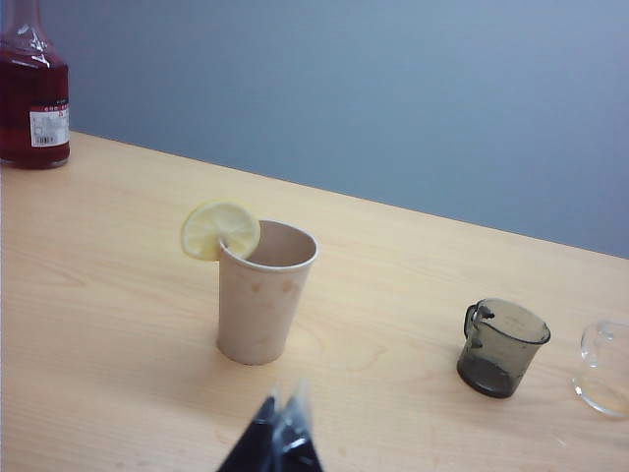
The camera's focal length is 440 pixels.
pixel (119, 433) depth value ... 26.7 centimeters
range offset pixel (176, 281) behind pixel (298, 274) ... 11.2 centimeters
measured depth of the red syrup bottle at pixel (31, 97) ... 52.8 centimeters
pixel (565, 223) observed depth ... 72.8 centimeters
